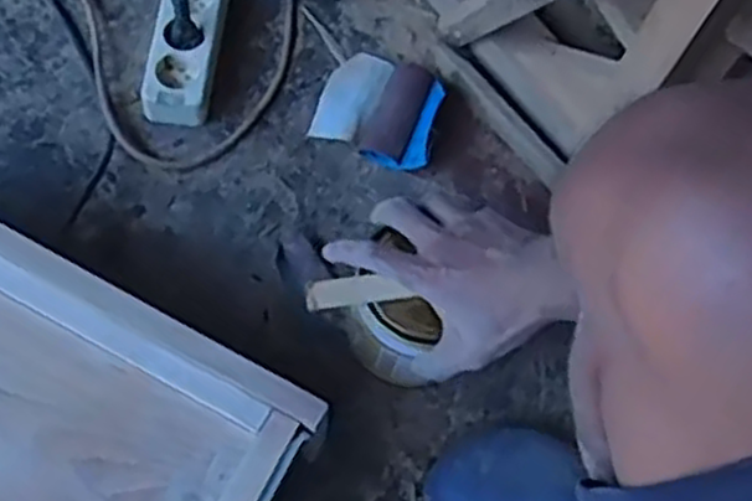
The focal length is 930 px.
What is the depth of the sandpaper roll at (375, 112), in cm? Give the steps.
Endpoints: (322, 89), (434, 127)
True span ~ 10.9 cm
Span in the image = sqrt((434 - 322)**2 + (127 - 89)**2) = 118 px
Distance from the camera = focal length * true span / span in the image = 930 * 10.9 / 118 = 85.9 cm
